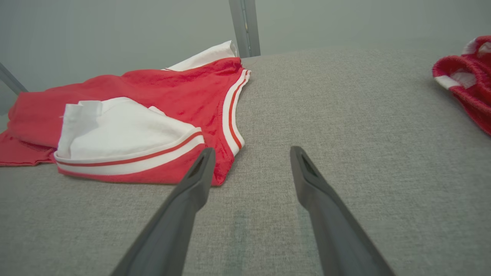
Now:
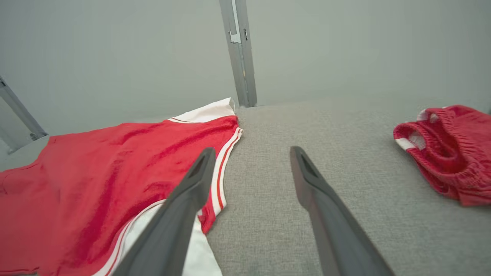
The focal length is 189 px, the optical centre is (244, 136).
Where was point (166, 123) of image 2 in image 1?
[158, 73]
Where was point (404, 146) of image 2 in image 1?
[447, 84]
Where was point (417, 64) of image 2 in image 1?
[443, 10]
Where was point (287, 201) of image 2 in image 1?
[305, 148]
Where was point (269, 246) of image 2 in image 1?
[286, 199]
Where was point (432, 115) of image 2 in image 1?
[481, 48]
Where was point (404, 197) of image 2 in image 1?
[449, 141]
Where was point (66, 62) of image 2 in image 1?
[46, 17]
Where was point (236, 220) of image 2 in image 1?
[243, 171]
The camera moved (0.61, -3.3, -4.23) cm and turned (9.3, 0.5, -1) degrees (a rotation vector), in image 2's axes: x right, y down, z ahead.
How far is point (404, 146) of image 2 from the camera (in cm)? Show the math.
In image 1: (447, 84)
Lens distortion: too large to triangulate
Depth by eye ≈ 23.9 cm
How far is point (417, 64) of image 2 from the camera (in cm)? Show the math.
In image 1: (443, 10)
Lens distortion: too large to triangulate
Depth by eye ≈ 63.7 cm
